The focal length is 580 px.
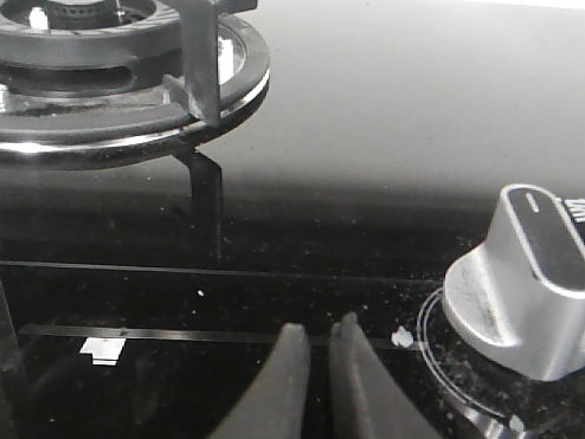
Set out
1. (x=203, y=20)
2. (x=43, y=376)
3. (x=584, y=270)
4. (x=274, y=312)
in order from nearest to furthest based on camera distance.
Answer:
(x=584, y=270), (x=43, y=376), (x=274, y=312), (x=203, y=20)

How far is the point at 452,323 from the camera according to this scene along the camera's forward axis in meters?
0.16

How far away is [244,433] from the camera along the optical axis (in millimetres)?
77

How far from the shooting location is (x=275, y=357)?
9.8 centimetres

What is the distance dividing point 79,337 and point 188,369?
1.32 inches

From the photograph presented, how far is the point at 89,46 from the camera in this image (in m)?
0.26

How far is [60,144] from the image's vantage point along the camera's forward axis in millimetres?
241

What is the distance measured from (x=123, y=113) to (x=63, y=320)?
0.348 ft

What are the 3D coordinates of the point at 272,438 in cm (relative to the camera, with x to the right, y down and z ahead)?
(-0.2, 2.8, 7.6)

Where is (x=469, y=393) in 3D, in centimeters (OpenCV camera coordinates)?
(4.8, 4.7, 15.8)

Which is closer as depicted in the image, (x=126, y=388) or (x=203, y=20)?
(x=126, y=388)

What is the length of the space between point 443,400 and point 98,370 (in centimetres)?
9.2

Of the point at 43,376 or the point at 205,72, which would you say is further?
the point at 205,72

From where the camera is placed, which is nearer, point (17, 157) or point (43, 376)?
point (43, 376)

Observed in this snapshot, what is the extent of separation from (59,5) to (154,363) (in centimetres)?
20.5

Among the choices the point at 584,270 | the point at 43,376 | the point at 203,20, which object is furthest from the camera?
the point at 203,20

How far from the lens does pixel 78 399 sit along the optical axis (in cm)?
15.2

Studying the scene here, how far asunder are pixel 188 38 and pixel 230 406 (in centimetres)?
14.5

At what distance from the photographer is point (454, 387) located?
159 millimetres

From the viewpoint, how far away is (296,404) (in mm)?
85

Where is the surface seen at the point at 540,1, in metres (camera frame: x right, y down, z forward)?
(0.241, -0.211, 0.553)

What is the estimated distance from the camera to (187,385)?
0.16 m

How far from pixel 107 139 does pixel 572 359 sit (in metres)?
0.19
